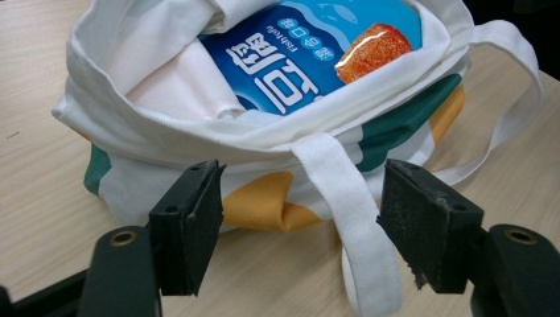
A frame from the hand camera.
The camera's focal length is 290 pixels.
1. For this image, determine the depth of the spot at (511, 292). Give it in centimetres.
about 5.2 cm
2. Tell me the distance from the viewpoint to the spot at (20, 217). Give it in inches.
about 7.8 in
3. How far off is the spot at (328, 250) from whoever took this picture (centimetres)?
about 22.0 cm
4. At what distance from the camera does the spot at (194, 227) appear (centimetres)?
about 7.4 cm
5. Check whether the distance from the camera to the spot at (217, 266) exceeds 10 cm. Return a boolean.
true
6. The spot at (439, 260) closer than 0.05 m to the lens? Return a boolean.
false
